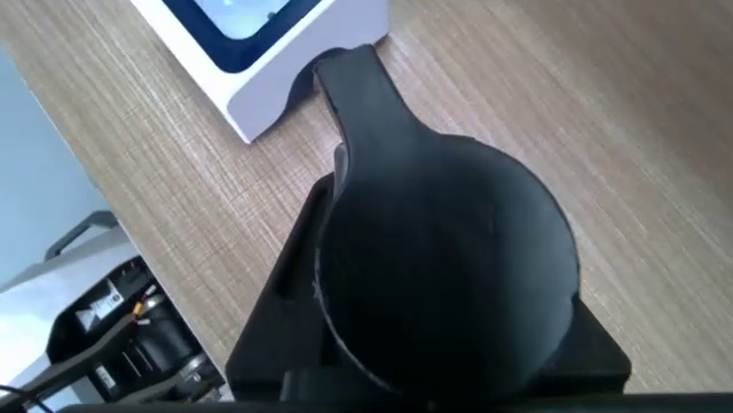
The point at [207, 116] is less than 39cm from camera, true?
Yes.
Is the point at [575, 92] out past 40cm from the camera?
No.
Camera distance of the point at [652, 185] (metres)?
Maybe 0.21m.
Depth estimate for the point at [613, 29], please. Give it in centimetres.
Estimated at 22cm.
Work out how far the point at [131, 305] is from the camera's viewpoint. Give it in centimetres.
I'd estimate 76cm.
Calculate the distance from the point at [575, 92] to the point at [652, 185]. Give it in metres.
Estimated: 0.07m.
